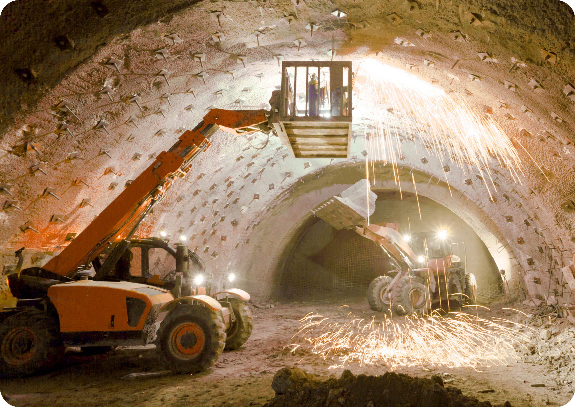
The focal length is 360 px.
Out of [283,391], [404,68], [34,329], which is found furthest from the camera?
[404,68]

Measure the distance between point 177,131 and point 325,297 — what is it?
838 centimetres

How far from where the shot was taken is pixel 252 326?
5746 mm

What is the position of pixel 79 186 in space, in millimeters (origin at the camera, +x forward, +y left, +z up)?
(5566, 3192, 256)

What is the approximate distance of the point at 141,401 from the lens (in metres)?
3.43

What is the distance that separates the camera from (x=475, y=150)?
6.71m

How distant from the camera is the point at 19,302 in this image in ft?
14.8

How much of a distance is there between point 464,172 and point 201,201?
18.9ft

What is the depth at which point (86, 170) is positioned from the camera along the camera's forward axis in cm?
548

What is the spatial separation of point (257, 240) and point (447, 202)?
5.04m

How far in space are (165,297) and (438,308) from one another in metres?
6.47

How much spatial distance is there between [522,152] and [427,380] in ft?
13.5

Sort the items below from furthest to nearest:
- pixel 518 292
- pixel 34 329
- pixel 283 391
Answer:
pixel 518 292
pixel 34 329
pixel 283 391

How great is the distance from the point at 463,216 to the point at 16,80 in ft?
30.1

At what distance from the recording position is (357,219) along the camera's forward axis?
895 centimetres

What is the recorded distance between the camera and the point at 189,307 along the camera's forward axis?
14.3 feet

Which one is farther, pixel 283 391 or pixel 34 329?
pixel 34 329

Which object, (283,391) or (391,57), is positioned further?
(391,57)

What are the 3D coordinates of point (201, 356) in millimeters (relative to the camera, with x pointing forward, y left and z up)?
(4254, 1006, -1798)

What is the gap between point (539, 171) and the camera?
17.7ft

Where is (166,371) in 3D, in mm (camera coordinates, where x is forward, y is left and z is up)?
(4488, 1499, -2077)

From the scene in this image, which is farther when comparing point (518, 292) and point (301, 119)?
point (518, 292)

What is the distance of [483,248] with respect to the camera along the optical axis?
476 inches
